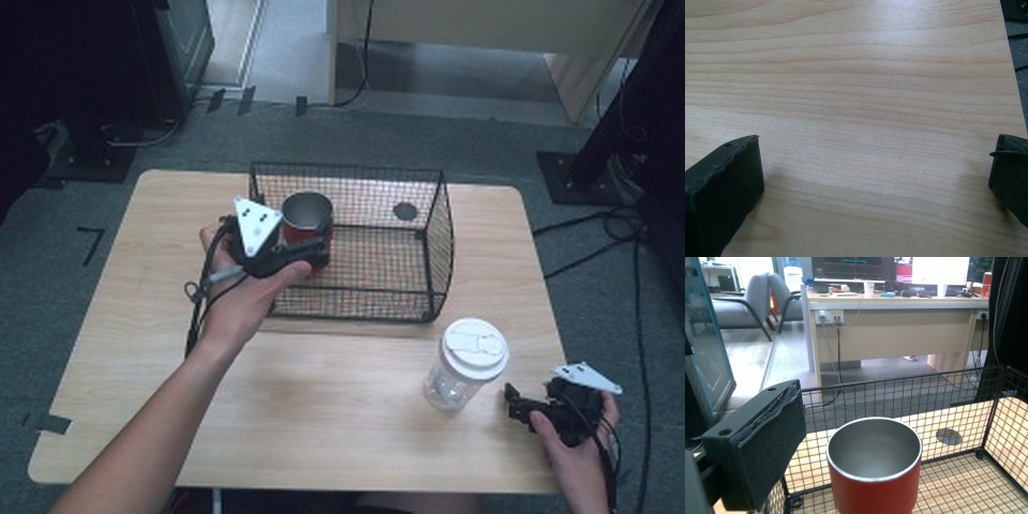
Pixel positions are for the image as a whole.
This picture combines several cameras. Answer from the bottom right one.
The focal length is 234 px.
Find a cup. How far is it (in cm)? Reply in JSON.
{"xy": [875, 470], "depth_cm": 25.4}
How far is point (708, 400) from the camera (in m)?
1.26
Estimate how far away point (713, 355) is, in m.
1.41
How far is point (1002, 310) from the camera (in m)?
1.29
